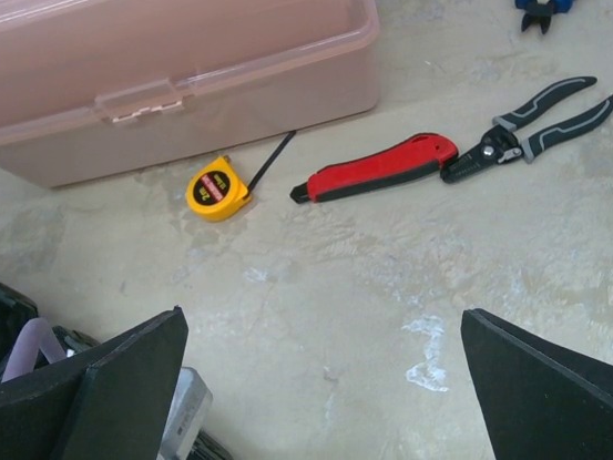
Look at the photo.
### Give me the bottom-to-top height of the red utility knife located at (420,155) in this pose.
I'd say 22 mm.

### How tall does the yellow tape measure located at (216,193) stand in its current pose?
It stands 22 mm high.

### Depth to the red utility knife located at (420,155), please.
Approximately 442 mm.

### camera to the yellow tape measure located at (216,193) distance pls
475 mm from the camera.

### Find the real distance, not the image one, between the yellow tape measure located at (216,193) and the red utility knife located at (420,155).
Close to 200 mm.

